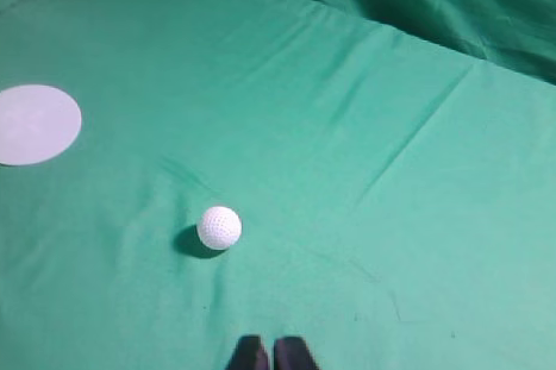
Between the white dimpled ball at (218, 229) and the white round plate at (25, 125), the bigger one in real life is the white round plate.
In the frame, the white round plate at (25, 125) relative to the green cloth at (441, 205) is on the left.
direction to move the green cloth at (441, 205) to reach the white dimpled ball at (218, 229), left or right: left
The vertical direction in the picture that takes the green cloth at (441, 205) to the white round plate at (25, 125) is up.
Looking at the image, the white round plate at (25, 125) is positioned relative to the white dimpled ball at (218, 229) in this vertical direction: up.
